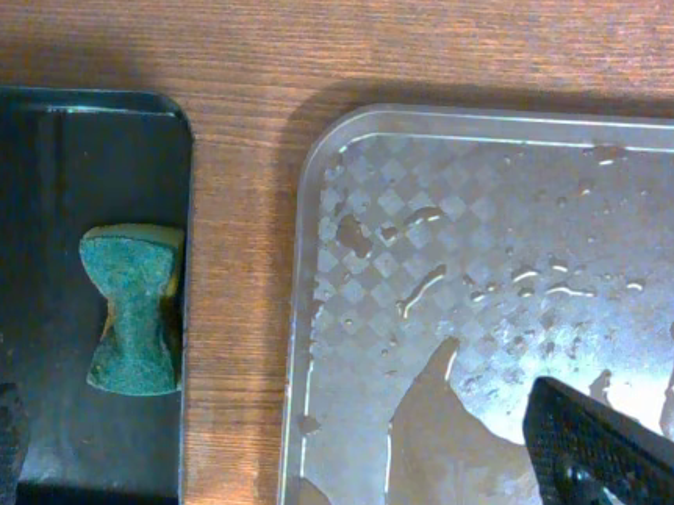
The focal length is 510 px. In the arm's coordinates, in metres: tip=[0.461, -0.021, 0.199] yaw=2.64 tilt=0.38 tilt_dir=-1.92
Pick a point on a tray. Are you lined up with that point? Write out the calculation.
Tray: at (530, 244)
Where the gripper would land: (298, 262)
Gap right in the image ≈ 0.133 m
Gap up in the image ≈ 0.013 m
Image right, in the arm's axes = (cos(yaw), sin(yaw)) = (cos(2.64), sin(2.64)) = (-0.877, 0.481)
Image up, in the arm's axes = (-sin(yaw), cos(yaw)) = (-0.481, -0.877)
Move = gap right × image right + gap up × image up = 0.133 × (-0.877, 0.481) + 0.013 × (-0.481, -0.877) = (-0.123, 0.053) m
Target = tip + move = (0.461, -0.021) + (-0.123, 0.053) = (0.338, 0.032) m
Distance to move = √((-0.123)² + 0.053²) = 0.134 m
Lined up (within 0.02 m)? 0.134 ≥ 0.02, so no
